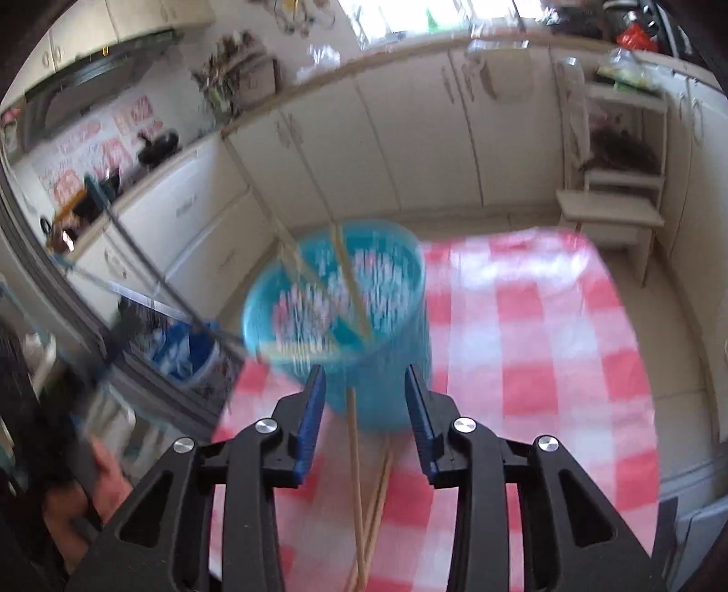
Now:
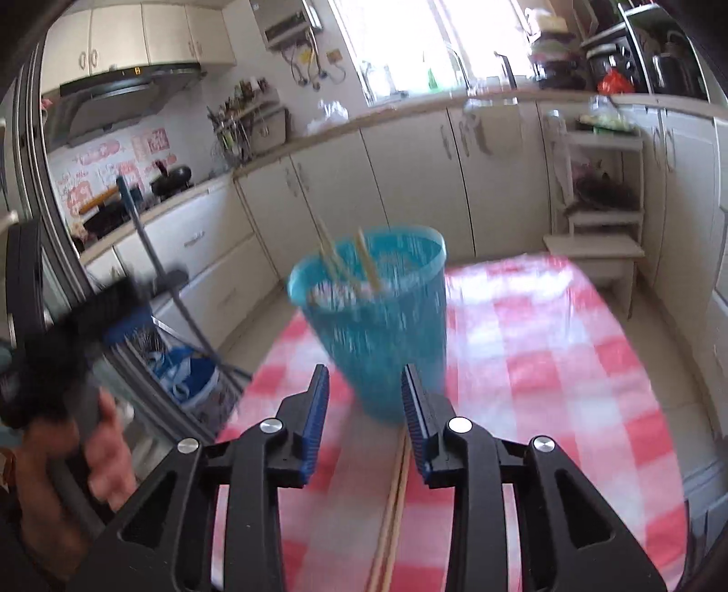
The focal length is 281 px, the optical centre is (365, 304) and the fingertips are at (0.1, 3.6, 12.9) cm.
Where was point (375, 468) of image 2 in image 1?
[361, 471]
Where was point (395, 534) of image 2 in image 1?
[372, 540]
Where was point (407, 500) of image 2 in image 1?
[387, 505]
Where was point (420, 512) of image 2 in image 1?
[401, 518]
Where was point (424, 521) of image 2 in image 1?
[404, 527]
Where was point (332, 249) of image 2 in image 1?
[295, 258]
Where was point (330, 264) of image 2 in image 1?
[295, 275]
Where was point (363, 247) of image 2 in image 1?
[340, 242]
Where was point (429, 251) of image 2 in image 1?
[410, 258]
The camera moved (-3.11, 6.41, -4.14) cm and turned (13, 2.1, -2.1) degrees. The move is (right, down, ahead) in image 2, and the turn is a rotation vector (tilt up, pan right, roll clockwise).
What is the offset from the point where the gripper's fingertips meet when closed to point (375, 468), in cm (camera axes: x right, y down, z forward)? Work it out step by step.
Match in image 1: (361, 471)
Lens distortion: too large to triangulate
Depth by eye ≈ 23.1 cm
Right of the camera ≈ 0.9 cm
Down from the camera ≈ 15.3 cm
Offset = (right, down, depth) − fingertips = (0.9, 15.3, 23.1) − (0.1, 3.6, 12.9) = (0.8, 11.7, 10.2) cm
Would closing now pinch that exact spot? no
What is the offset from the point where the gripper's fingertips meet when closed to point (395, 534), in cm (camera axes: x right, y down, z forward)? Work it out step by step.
Match in image 1: (372, 540)
Lens distortion: too large to triangulate
Depth by eye ≈ 16.9 cm
Right of the camera ≈ 2.4 cm
Down from the camera ≈ 18.5 cm
Offset = (right, down, depth) − fingertips = (2.4, 18.5, 16.9) − (0.1, 3.6, 12.9) = (2.3, 14.9, 4.0) cm
Would closing now pinch that exact spot? no
